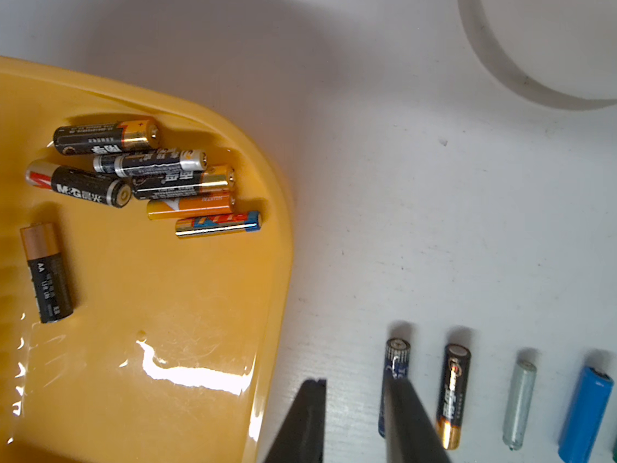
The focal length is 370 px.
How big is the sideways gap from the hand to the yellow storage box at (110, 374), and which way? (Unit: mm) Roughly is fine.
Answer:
135 millimetres left to line up with the yellow storage box at (110, 374).
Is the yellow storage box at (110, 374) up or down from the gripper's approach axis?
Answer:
To aim directly at the yellow storage box at (110, 374), the end effector must shift, in its own frame, down.
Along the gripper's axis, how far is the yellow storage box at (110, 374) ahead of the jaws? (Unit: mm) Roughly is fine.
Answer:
About 77 millimetres along the axis.
